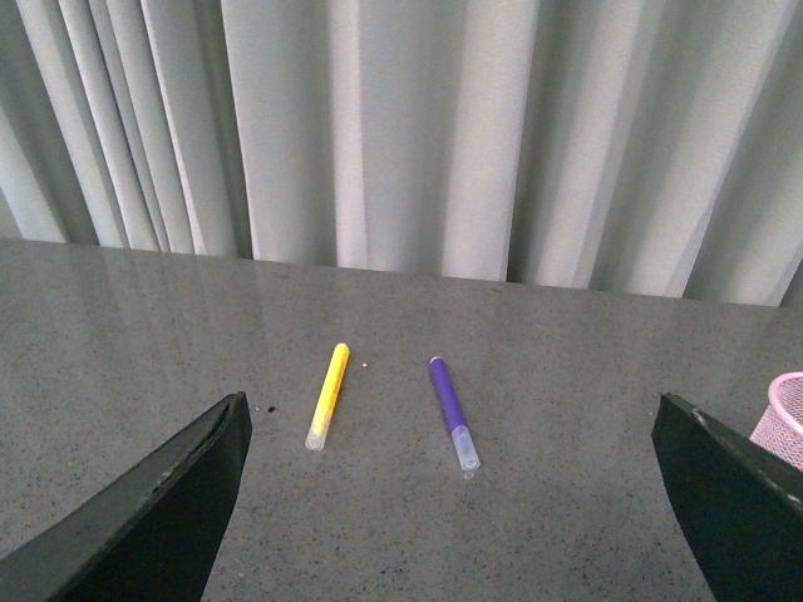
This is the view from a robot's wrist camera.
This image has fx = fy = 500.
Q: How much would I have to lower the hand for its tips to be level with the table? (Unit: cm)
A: The drop is 24.4cm.
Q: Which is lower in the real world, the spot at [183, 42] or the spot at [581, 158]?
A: The spot at [581, 158] is lower.
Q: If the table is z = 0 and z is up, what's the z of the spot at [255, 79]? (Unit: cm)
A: Its height is 23.8cm.
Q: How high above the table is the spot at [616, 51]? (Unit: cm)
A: Its height is 28.6cm.
